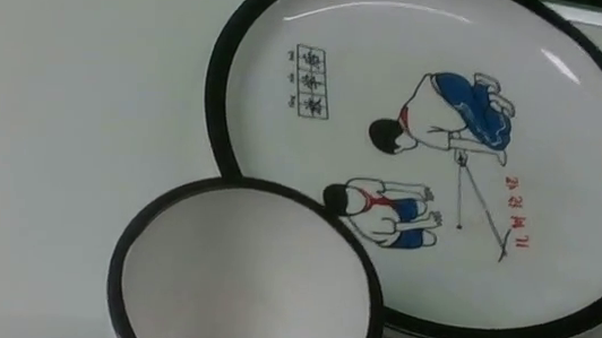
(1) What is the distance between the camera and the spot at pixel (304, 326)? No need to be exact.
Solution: 32 centimeters
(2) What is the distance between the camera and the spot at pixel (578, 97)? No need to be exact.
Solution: 45 centimeters
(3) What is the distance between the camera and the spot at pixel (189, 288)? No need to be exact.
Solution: 31 centimeters
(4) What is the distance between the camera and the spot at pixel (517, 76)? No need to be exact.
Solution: 46 centimeters
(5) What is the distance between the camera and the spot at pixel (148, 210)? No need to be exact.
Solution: 28 centimeters
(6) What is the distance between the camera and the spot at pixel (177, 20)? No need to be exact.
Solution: 44 centimeters
